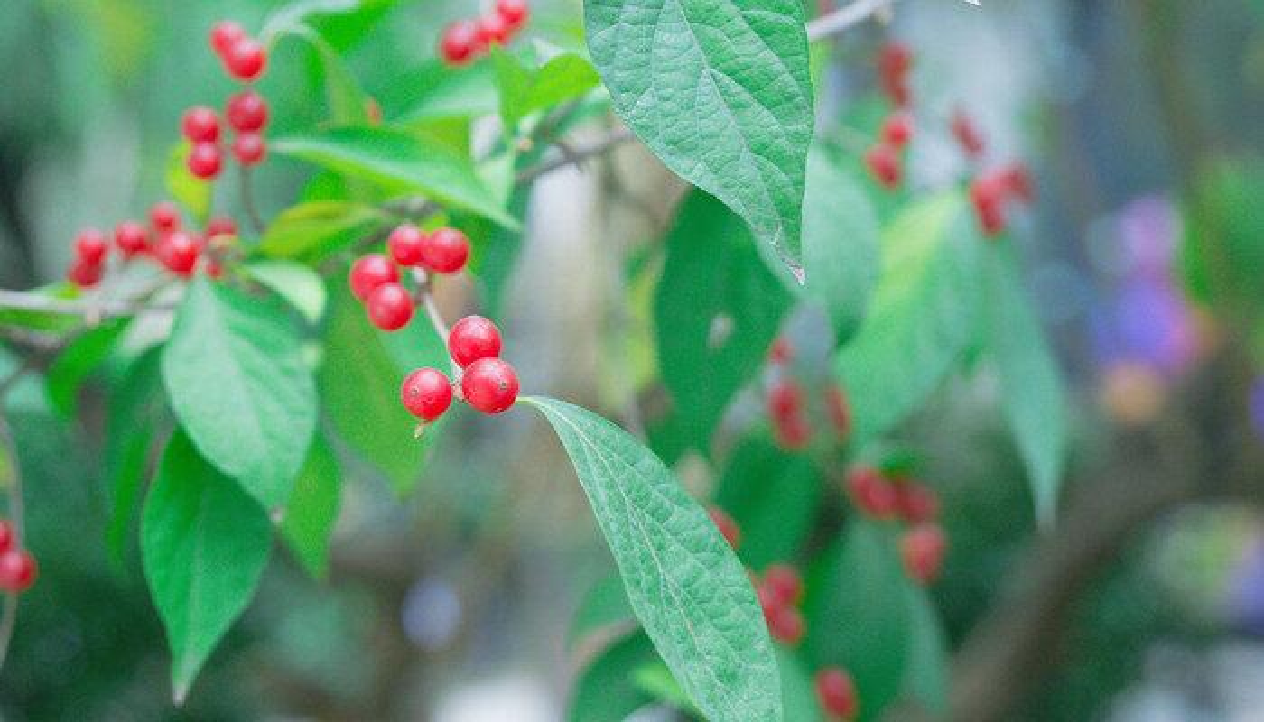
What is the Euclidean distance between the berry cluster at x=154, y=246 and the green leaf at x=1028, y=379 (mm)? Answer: 151mm
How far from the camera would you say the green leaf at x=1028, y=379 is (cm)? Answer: 38.3cm
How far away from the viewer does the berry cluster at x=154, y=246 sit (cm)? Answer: 34.6cm
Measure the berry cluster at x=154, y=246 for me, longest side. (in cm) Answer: 2.5cm
